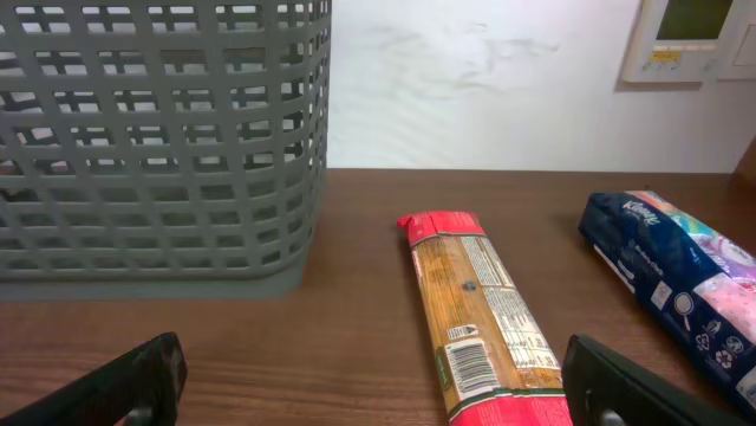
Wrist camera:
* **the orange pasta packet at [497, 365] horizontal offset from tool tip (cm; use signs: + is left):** -8
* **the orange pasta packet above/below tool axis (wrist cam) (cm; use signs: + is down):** 13
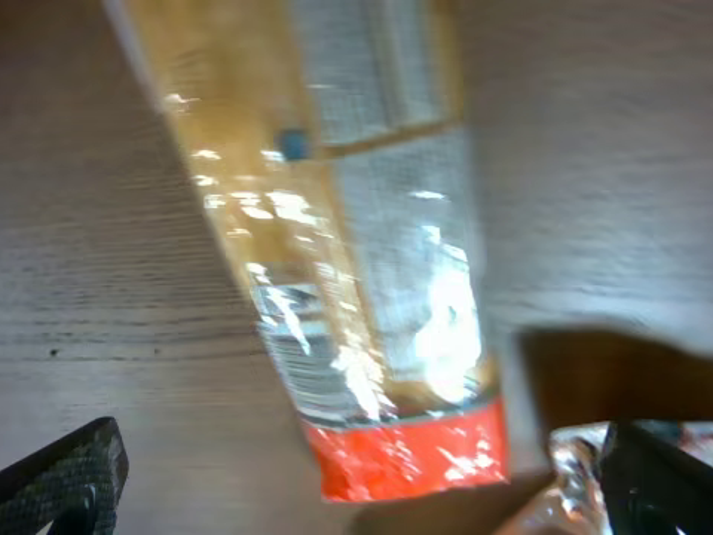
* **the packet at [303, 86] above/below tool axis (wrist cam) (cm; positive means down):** -6
